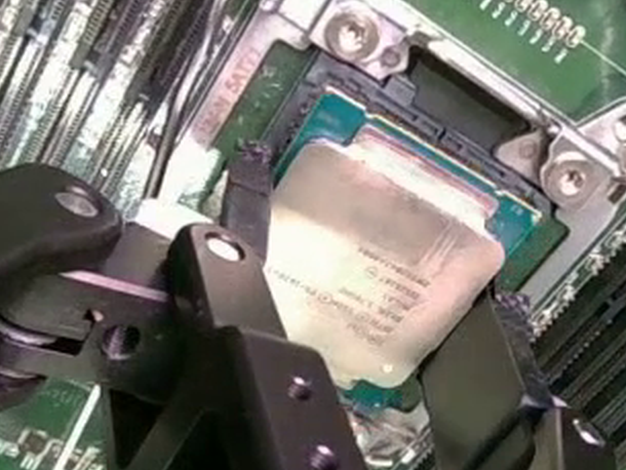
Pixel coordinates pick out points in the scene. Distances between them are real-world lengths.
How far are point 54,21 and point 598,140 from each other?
9.6 cm

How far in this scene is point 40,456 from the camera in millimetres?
182

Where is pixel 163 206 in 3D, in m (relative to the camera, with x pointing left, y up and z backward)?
(0.023, 0.004, -0.125)

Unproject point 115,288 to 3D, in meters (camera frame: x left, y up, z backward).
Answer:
(0.024, -0.007, -0.101)

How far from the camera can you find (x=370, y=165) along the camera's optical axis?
0.138 m

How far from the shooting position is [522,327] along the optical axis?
143 mm

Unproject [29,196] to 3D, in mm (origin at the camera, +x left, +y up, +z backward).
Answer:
(35, 5, -102)

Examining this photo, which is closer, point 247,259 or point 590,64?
point 247,259

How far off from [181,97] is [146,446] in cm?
6.7

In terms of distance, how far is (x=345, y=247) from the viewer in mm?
143

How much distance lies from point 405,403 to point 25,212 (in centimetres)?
9.8

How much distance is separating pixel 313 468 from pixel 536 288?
0.097 m

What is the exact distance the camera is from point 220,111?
145 millimetres

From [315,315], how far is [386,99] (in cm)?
4.0

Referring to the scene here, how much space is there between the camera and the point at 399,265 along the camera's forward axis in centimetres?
14.5

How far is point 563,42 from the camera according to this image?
0.141 m

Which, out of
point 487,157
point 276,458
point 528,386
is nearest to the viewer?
point 276,458

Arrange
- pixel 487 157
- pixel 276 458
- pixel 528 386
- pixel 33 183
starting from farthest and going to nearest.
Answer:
pixel 487 157 > pixel 528 386 > pixel 33 183 > pixel 276 458

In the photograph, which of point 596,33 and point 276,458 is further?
point 596,33

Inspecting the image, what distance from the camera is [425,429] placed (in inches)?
6.90

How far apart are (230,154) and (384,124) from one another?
28 millimetres

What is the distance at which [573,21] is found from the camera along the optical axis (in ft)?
0.459

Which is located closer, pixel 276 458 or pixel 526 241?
pixel 276 458
